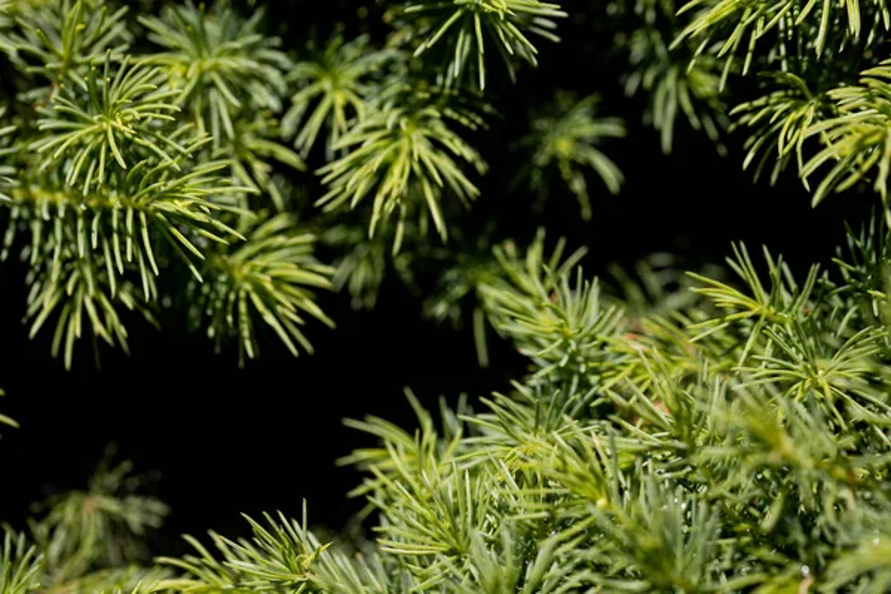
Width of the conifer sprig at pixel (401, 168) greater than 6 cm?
No
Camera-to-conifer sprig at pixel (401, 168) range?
About 20.4 cm.
